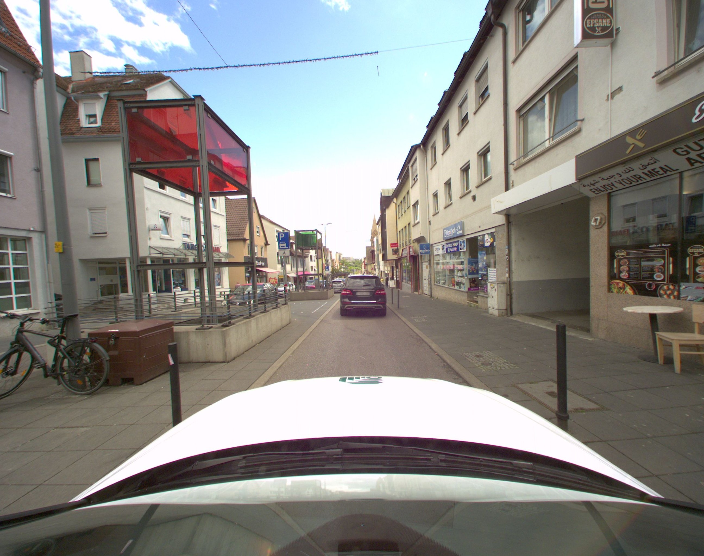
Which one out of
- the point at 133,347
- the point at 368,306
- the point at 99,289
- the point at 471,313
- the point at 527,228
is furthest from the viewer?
the point at 99,289

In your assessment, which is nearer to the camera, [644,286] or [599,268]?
[644,286]

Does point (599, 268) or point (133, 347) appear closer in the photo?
point (133, 347)

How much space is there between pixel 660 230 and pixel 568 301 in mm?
4049

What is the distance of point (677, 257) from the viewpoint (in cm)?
392

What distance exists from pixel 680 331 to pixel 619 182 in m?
2.53

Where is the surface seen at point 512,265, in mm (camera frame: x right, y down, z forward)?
(4749, -318, 8044)

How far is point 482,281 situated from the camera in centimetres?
1150

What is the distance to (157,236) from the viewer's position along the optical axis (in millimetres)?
16338

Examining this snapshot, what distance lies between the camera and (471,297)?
1150cm

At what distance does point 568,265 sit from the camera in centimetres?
806

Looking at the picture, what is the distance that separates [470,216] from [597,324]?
648 cm

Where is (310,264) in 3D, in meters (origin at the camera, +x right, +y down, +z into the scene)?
(-11.48, -3.05, 64.86)

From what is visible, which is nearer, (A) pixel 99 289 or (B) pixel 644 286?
(B) pixel 644 286

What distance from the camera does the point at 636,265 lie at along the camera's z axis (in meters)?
4.49

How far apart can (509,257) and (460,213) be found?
4265 mm

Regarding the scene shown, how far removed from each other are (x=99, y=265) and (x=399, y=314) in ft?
63.4

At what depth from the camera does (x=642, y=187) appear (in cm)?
441

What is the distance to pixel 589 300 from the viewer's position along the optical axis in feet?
17.7

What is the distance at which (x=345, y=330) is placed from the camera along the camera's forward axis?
25.3ft

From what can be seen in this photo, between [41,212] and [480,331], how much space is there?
16503mm

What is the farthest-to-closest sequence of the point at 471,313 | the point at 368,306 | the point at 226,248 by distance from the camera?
the point at 226,248 → the point at 368,306 → the point at 471,313

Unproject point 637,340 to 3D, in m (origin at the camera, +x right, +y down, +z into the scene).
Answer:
(4.80, 1.08, 4.50)
